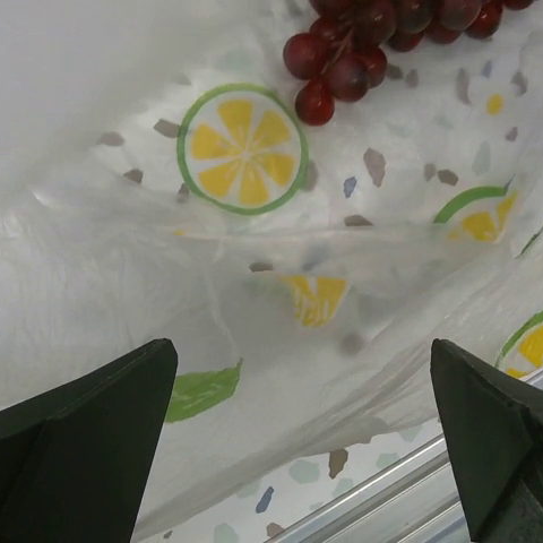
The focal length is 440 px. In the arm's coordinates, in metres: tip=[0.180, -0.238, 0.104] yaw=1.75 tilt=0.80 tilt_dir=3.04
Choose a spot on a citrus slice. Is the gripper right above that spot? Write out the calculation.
Citrus slice: pixel (241, 144)
Spot straight below the gripper: (261, 307)
Offset right in the picture ≈ -0.010 m
Offset up in the picture ≈ 0.084 m
Picture right, in the arm's axes = (cos(yaw), sin(yaw)) = (cos(1.75), sin(1.75)) = (-0.178, 0.984)
Picture up, in the arm's axes = (-sin(yaw), cos(yaw)) = (-0.984, -0.178)
Move = offset right × picture right + offset up × picture up = -0.010 × (-0.178, 0.984) + 0.084 × (-0.984, -0.178) = (-0.081, -0.025) m
New position = tip + move = (0.180, -0.238) + (-0.081, -0.025) = (0.099, -0.263) m
Distance to move = √((-0.081)² + (-0.025)²) = 0.085 m
Lined up (within 0.02 m)? 0.085 ≥ 0.02, so no
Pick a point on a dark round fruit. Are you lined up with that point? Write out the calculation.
Dark round fruit: pixel (346, 78)
Spot straight below the gripper: (261, 307)
Offset right in the picture ≈ 0.035 m
Offset up in the picture ≈ 0.111 m
Picture right, in the arm's axes = (cos(yaw), sin(yaw)) = (cos(1.75), sin(1.75)) = (-0.178, 0.984)
Picture up, in the arm's axes = (-sin(yaw), cos(yaw)) = (-0.984, -0.178)
Move = offset right × picture right + offset up × picture up = 0.035 × (-0.178, 0.984) + 0.111 × (-0.984, -0.178) = (-0.115, 0.015) m
New position = tip + move = (0.180, -0.238) + (-0.115, 0.015) = (0.065, -0.223) m
Distance to move = √((-0.115)² + 0.015²) = 0.116 m
Lined up (within 0.02 m)? 0.116 ≥ 0.02, so no
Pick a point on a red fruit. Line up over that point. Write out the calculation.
Red fruit: pixel (313, 101)
Spot straight below the gripper: (261, 307)
Offset right in the picture ≈ 0.023 m
Offset up in the picture ≈ 0.104 m
Picture right, in the arm's axes = (cos(yaw), sin(yaw)) = (cos(1.75), sin(1.75)) = (-0.178, 0.984)
Picture up, in the arm's axes = (-sin(yaw), cos(yaw)) = (-0.984, -0.178)
Move = offset right × picture right + offset up × picture up = 0.023 × (-0.178, 0.984) + 0.104 × (-0.984, -0.178) = (-0.106, 0.004) m
New position = tip + move = (0.180, -0.238) + (-0.106, 0.004) = (0.074, -0.234) m
Distance to move = √((-0.106)² + 0.004²) = 0.106 m
Lined up already (within 0.02 m)? 0.106 ≥ 0.02, so no
